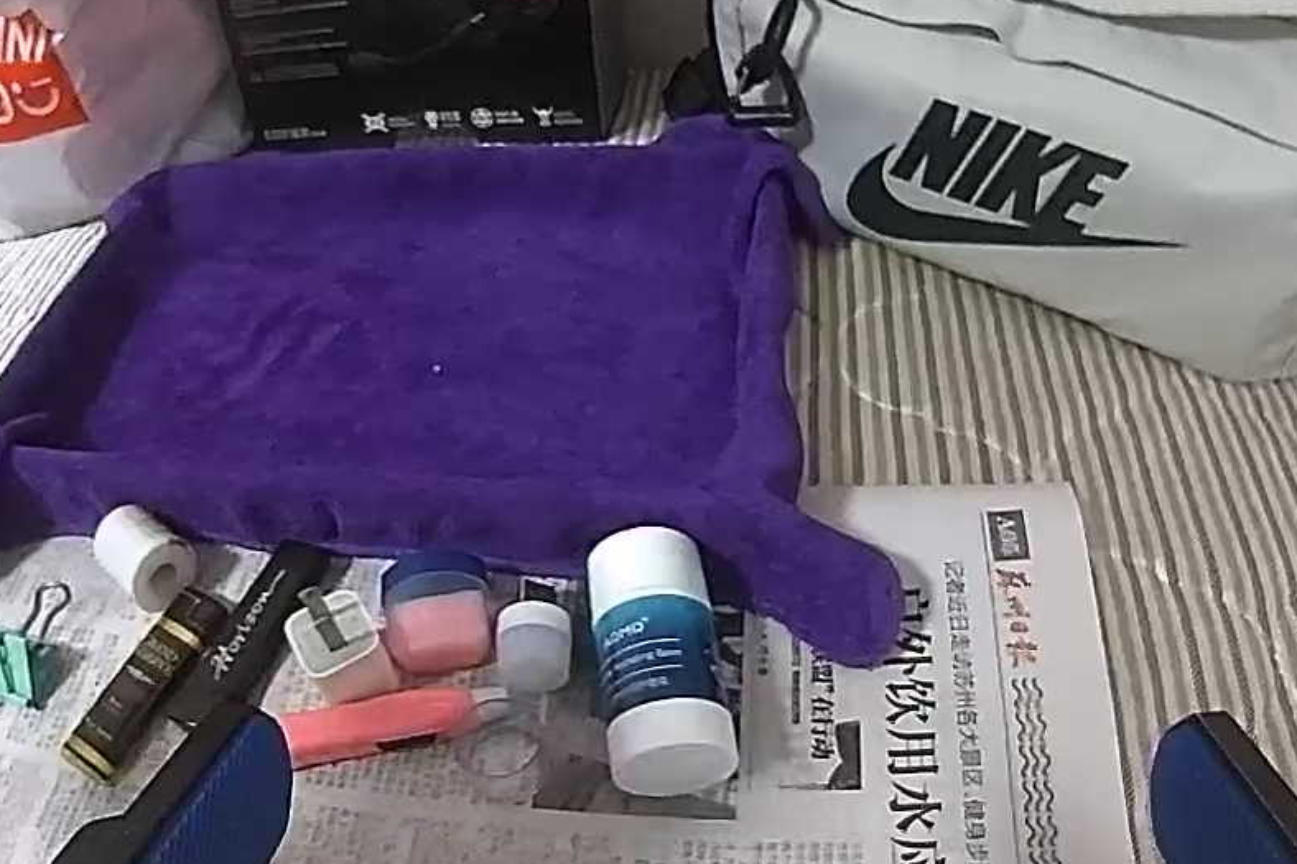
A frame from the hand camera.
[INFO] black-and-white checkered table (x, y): black-and-white checkered table not found
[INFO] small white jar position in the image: (530, 644)
